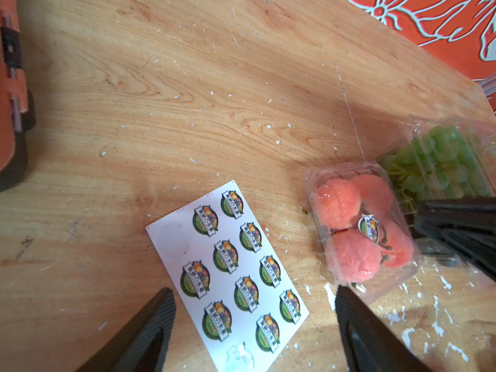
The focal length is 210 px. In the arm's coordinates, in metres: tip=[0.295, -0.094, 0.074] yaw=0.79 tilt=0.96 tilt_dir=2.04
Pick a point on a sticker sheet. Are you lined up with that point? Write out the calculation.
Sticker sheet: pixel (244, 304)
Where the gripper would land if lowered vertically: (218, 291)
Error right in the image ≈ 0.020 m
Error up in the image ≈ -0.009 m
Image right, in the arm's axes = (cos(yaw), sin(yaw)) = (cos(0.79), sin(0.79)) = (0.704, 0.710)
Image up, in the arm's axes = (-sin(yaw), cos(yaw)) = (-0.710, 0.704)
Move = error right × image right + error up × image up = 0.020 × (0.704, 0.710) + (-0.009) × (-0.710, 0.704) = (0.020, 0.008) m
New position = tip + move = (0.295, -0.094) + (0.020, 0.008) = (0.315, -0.086) m
Distance to move = √(0.020² + 0.008²) = 0.022 m
Lined up (within 0.02 m)? 0.022 ≥ 0.02, so no
